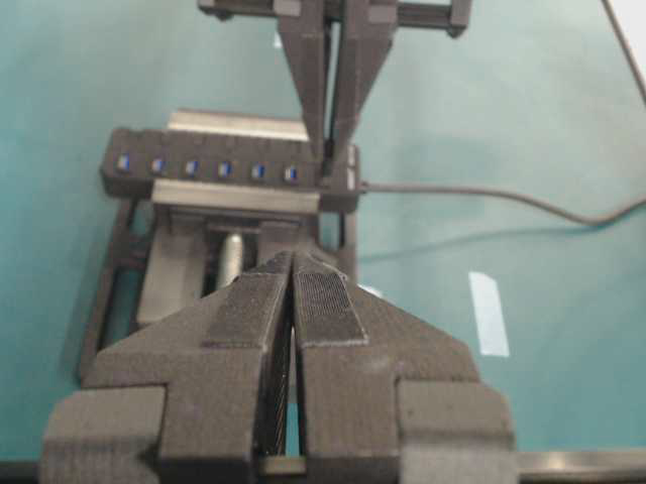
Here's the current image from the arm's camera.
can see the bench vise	Yes.
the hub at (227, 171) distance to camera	38.7 centimeters.
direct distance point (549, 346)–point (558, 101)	23.8 centimeters.
